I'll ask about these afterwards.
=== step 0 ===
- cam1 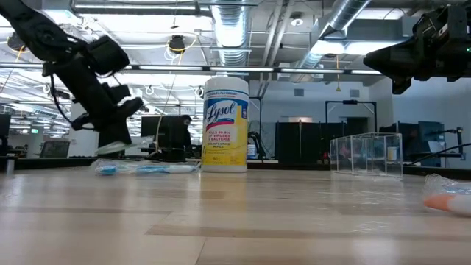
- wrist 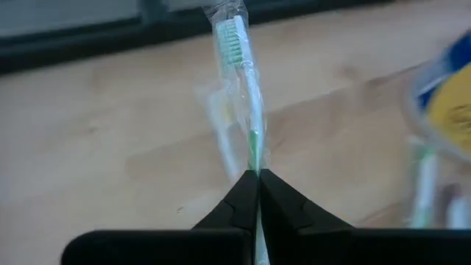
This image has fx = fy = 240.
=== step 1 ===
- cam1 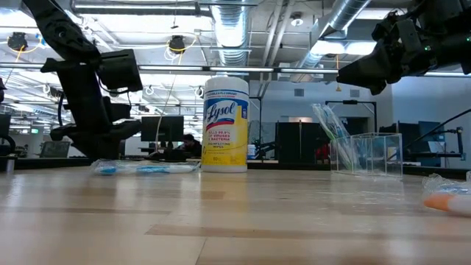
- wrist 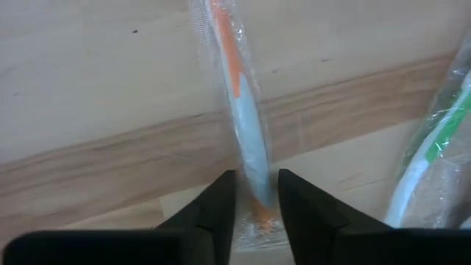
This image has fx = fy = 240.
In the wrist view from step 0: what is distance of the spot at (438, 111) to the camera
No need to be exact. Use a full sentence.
The spot at (438, 111) lies at roughly 19 centimetres from the camera.
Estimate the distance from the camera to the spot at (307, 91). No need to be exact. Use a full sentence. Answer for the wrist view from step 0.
The spot at (307, 91) appears at a camera distance of 21 centimetres.
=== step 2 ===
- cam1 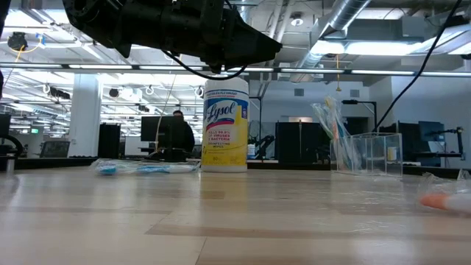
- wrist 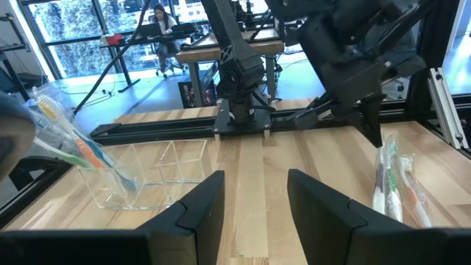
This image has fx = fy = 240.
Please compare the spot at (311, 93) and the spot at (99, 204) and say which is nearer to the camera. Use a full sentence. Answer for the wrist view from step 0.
Out of the spot at (311, 93) and the spot at (99, 204), closest to the camera is the spot at (99, 204).
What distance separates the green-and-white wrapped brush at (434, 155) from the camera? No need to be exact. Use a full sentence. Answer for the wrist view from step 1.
From the look of it, the green-and-white wrapped brush at (434, 155) is 11 centimetres from the camera.
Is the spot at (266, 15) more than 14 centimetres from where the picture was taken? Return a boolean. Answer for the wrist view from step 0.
True
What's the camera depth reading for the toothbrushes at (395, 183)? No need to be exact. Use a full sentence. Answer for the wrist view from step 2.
Measured from the camera, the toothbrushes at (395, 183) are 34 centimetres away.
